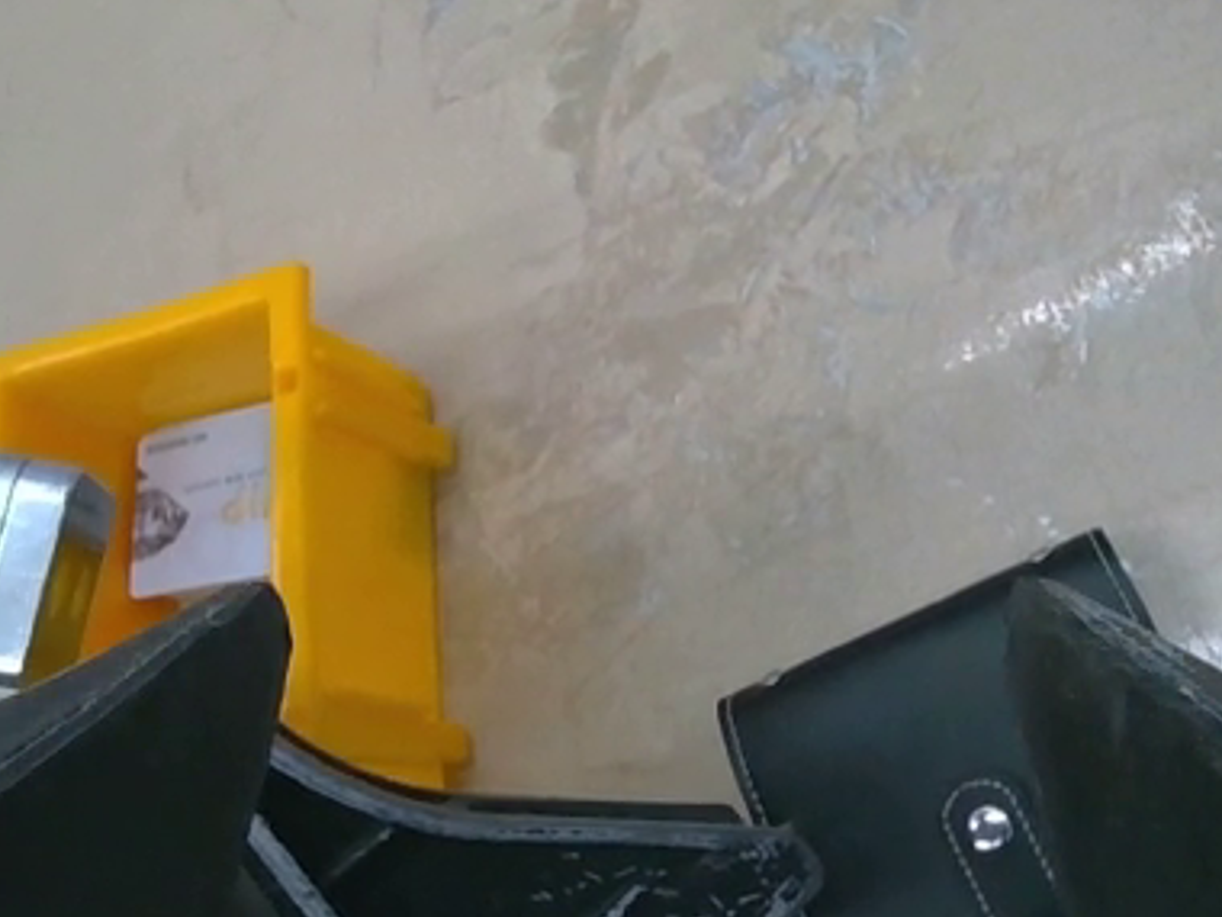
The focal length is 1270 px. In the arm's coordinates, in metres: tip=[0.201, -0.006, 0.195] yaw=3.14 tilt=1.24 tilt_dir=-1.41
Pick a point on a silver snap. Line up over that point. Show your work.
Silver snap: pixel (992, 828)
Spot straight below the gripper: (951, 749)
Offset right in the picture: about 0.009 m
Offset up in the picture: about -0.018 m
Picture right, in the arm's axes = (cos(yaw), sin(yaw)) = (cos(3.14), sin(3.14)) = (-1.000, 0.002)
Picture up, in the arm's axes = (-sin(yaw), cos(yaw)) = (-0.002, -1.000)
Move = offset right * picture right + offset up * picture up = 0.009 * (-1.000, 0.002) + (-0.018) * (-0.002, -1.000) = (-0.009, 0.018) m
New position = tip + move = (0.201, -0.006) + (-0.009, 0.018) = (0.192, 0.012) m
Length of the move = sqrt((-0.009)^2 + 0.018^2) = 0.02012 m
Already lined up (within 0.02 m)? 0.02012 >= 0.02, so no
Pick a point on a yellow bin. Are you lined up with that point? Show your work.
Yellow bin: pixel (361, 448)
Spot straight below the gripper: (951, 749)
Offset right in the picture: about -0.145 m
Offset up in the picture: about 0.084 m
Picture right, in the arm's axes = (cos(yaw), sin(yaw)) = (cos(3.14), sin(3.14)) = (-1.000, 0.002)
Picture up, in the arm's axes = (-sin(yaw), cos(yaw)) = (-0.002, -1.000)
Move = offset right * picture right + offset up * picture up = -0.145 * (-1.000, 0.002) + 0.084 * (-0.002, -1.000) = (0.145, -0.084) m
New position = tip + move = (0.201, -0.006) + (0.145, -0.084) = (0.346, -0.090) m
Length of the move = sqrt(0.145^2 + (-0.084)^2) = 0.168 m
Lined up (within 0.02 m)? 0.168 >= 0.02, so no
